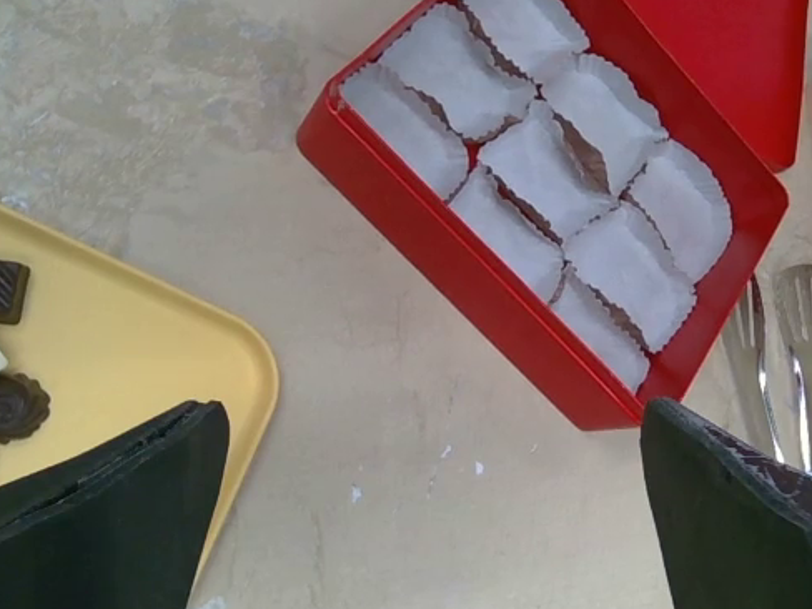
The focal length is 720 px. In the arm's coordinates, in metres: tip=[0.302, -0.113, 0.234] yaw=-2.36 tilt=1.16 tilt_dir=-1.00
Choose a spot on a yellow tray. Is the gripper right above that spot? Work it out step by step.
Yellow tray: at (127, 346)
Going straight down, the gripper lands at: (241, 463)
Offset right in the picture ≈ -0.056 m
Offset up in the picture ≈ 0.050 m
Picture right, in the arm's axes = (cos(yaw), sin(yaw)) = (cos(-2.36), sin(-2.36)) = (-0.710, -0.704)
Picture up, in the arm's axes = (-sin(yaw), cos(yaw)) = (0.704, -0.710)
Move = offset right · picture right + offset up · picture up = -0.056 · (-0.710, -0.704) + 0.050 · (0.704, -0.710) = (0.075, 0.004) m
Target = tip + move = (0.302, -0.113) + (0.075, 0.004) = (0.377, -0.109) m
Length of the move = √(0.075² + 0.004²) = 0.075 m
Lined up (within 0.02 m)? 0.075 ≥ 0.02, so no
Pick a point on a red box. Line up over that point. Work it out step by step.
Red box: at (351, 155)
Going straight down, the gripper lands at: (241, 463)
Offset right in the picture ≈ 0.033 m
Offset up in the picture ≈ 0.148 m
Picture right, in the arm's axes = (cos(yaw), sin(yaw)) = (cos(-2.36), sin(-2.36)) = (-0.710, -0.704)
Picture up, in the arm's axes = (-sin(yaw), cos(yaw)) = (0.704, -0.710)
Move = offset right · picture right + offset up · picture up = 0.033 · (-0.710, -0.704) + 0.148 · (0.704, -0.710) = (0.081, -0.128) m
Target = tip + move = (0.302, -0.113) + (0.081, -0.128) = (0.383, -0.241) m
Length of the move = √(0.081² + (-0.128)²) = 0.151 m
Lined up before moving (within 0.02 m)? 0.151 ≥ 0.02, so no
